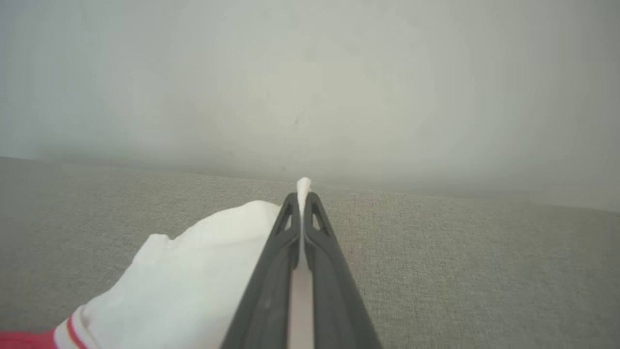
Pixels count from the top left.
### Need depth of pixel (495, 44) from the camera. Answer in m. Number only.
0.231

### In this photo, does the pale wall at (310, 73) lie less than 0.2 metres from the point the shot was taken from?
No

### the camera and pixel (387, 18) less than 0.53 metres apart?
Yes

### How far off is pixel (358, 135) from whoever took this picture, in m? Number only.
0.328

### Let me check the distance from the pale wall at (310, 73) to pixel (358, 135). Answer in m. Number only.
0.104

